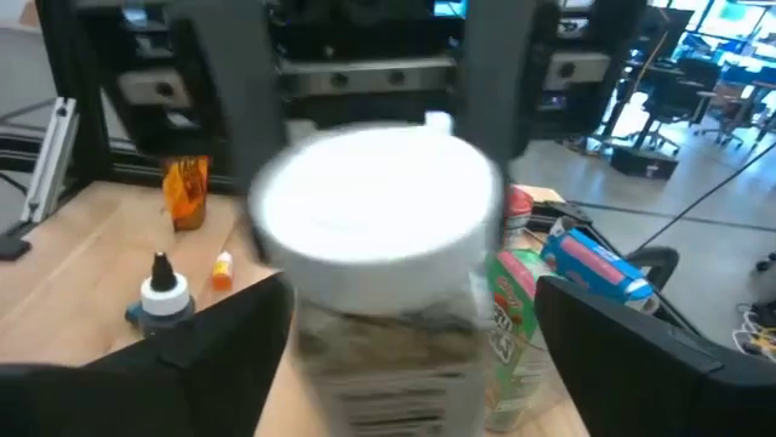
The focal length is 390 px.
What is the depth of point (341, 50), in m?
0.14
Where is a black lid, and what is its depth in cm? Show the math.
Position in the image: (163, 274)
Edges: (163, 253), (163, 291)
Size in the image = 291 - 253 = 38 px
Physical size: about 2.5 cm
Distance from the camera = focal length * physical size / size in the image = 390 * 2.5 / 38 = 25.7 cm
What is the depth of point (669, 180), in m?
3.86
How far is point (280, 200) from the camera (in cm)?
7.2
